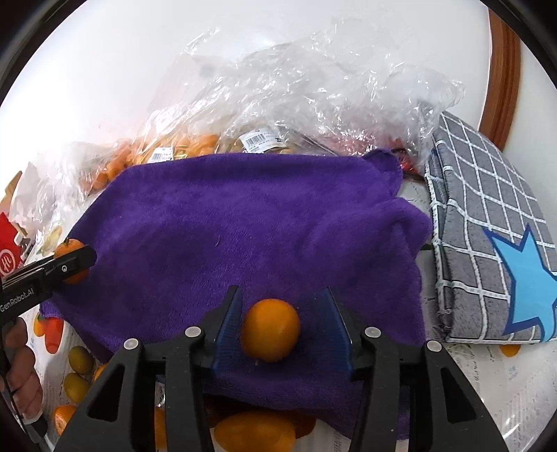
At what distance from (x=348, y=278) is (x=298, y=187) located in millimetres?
114

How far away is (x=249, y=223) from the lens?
19.4 centimetres

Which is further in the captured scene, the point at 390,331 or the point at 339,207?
the point at 339,207

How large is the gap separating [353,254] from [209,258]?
113mm

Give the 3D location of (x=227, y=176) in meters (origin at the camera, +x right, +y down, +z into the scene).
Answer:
(-0.062, -0.067, 0.232)

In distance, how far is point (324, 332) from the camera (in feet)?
0.393

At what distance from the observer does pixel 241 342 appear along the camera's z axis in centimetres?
10.9

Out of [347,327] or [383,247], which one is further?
[383,247]

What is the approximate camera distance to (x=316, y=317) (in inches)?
5.08

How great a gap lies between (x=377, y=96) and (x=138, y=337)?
1.056 ft

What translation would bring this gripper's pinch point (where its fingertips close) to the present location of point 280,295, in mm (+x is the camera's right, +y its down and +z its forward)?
(-3, 4, 14)

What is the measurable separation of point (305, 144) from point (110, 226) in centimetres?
25.8

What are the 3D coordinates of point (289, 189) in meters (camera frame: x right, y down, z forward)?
(0.007, -0.048, 0.218)

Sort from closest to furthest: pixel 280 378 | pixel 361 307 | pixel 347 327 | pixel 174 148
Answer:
pixel 347 327 < pixel 280 378 < pixel 361 307 < pixel 174 148

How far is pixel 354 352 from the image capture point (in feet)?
0.222

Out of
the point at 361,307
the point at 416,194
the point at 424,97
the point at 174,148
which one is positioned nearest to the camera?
the point at 361,307

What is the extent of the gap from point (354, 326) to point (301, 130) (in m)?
0.231

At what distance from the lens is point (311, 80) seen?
235 millimetres

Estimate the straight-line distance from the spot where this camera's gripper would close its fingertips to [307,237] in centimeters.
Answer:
6.3

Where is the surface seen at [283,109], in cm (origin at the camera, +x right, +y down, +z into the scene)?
(0.2, -16.6, 24.7)

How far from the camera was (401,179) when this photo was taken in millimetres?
205

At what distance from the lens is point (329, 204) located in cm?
19.6

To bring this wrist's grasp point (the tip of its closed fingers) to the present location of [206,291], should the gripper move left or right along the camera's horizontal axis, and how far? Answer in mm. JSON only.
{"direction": "left", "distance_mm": 57}

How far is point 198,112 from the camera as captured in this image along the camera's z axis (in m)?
0.286

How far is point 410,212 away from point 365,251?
0.046 metres

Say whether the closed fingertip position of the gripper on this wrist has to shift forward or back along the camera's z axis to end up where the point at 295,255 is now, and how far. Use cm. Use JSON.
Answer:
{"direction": "forward", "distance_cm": 3.6}

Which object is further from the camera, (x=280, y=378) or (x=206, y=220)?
(x=206, y=220)
